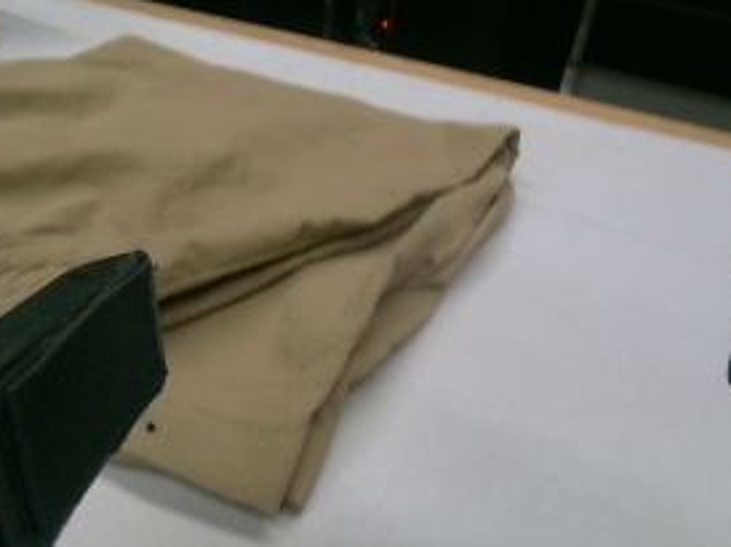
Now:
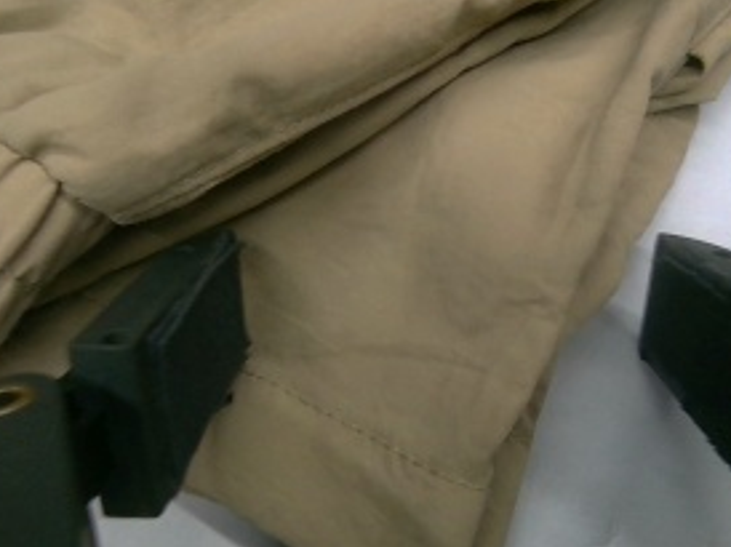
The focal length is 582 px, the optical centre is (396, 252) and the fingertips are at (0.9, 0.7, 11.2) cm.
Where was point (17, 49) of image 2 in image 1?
[54, 243]
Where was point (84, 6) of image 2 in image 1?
[94, 225]
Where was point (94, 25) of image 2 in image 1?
[99, 234]
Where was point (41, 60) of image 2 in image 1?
[67, 249]
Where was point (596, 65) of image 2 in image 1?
[376, 260]
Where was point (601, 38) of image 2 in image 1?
[386, 253]
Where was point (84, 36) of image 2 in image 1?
[92, 239]
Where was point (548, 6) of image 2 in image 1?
[355, 233]
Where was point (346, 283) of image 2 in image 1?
[235, 359]
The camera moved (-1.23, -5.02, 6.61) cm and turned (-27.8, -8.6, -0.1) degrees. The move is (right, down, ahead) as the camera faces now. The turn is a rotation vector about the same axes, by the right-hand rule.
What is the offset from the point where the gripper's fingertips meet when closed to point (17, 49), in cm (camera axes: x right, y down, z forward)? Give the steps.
Match in image 1: (54, 243)
Lens distortion: small
Without the rotation = (54, 243) rotated by (27.8, 8.6, 0.1) degrees = (128, -54)
Parallax in x = 128 - 17 = 111 px
Pixels from centre = 128 - 396 = -268 px
Depth = (focal length * move right - pixels from centre * move ahead) / parallax = (582 * (-1.23) - (-268) * 6.61) / 111 = (-715.86 - (-1771.48)) / 111 = 1055.62 / 111 = 9.5 cm
Right of the camera = (x - centre x) * depth / focal length = (17 - 396) * 9.5 / 582 = -6.2 cm
Down from the camera = (y - centre y) * depth / focal length = (49 - 252) * 9.5 / 582 = -3.3 cm
Offset = (right, down, depth) - fingertips = (-6.2, -3.3, 9.5) - (0.9, 0.7, 11.2) = (-7.1, -4.0, -1.7) cm
Is that point where the fingertips would close? no
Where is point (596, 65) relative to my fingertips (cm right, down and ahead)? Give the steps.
Match in image 1: (376, 260)
Lens distortion: small
Without the rotation = (376, 260) rotated by (27.8, 8.6, 0.1) degrees = (469, -46)
Parallax in x = 469 - 596 = -127 px
Pixels from centre = 469 - 396 = 73 px
Depth = (focal length * move right - pixels from centre * move ahead) / parallax = (582 * (-1.23) - 73 * 6.61) / (-127) = (-715.86 - 482.53) / (-127) = -1198.39 / (-127) = 9.4 cm
Right of the camera = (x - centre x) * depth / focal length = (596 - 396) * 9.4 / 582 = 3.2 cm
Down from the camera = (y - centre y) * depth / focal length = (65 - 252) * 9.4 / 582 = -3.0 cm
Offset = (right, down, depth) - fingertips = (3.2, -3.0, 9.4) - (0.9, 0.7, 11.2) = (2.3, -3.7, -1.8) cm
Is that point where the fingertips would close? no
